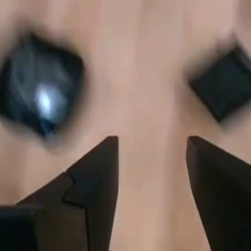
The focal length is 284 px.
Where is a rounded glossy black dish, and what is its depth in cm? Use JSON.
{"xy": [37, 87], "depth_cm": 25.0}
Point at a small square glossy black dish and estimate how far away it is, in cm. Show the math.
Pixel: (228, 84)
Edges: (209, 58), (245, 105)
Size in pixels = √((245 − 209)² + (105 − 58)²) = 59 px
Real size ≈ 5.4 cm
Distance = focal length × real size / size in pixels = 284 × 5.4 / 59 = 26.0 cm
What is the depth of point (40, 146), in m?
0.268
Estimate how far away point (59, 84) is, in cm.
25.0
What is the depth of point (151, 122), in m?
0.270
